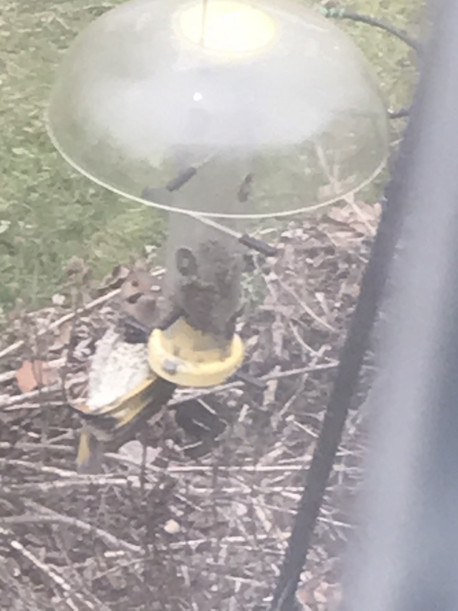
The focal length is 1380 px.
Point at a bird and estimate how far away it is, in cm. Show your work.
Location: (122, 376)
Edge pixels: (98, 471), (147, 273)
Size in pixels = √((147 - 98)² + (471 - 273)²) = 204 px
Real size ≈ 16.5 cm
Depth = focal length × real size / size in pixels = 1380 × 16.5 / 204 = 111.6 cm
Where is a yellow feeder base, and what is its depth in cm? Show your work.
Location: (192, 356)
Edge pixels: (148, 349), (240, 364)
Size in pixels = √((240 - 148)² + (364 - 349)²) = 93 px
Real size ≈ 7.1 cm
Depth = focal length × real size / size in pixels = 1380 × 7.1 / 93 = 105.4 cm
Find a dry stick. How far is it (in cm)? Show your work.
Location: (68, 521)
Edge pixels: (0, 519), (140, 547)
Size in pixels = √((140 - 0)² + (547 - 519)²) = 143 px
Real size ≈ 12.0 cm
Depth = focal length × real size / size in pixels = 1380 × 12.0 / 143 = 115.8 cm
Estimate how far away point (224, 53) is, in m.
0.82
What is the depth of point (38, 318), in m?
1.29
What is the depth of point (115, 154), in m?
0.83
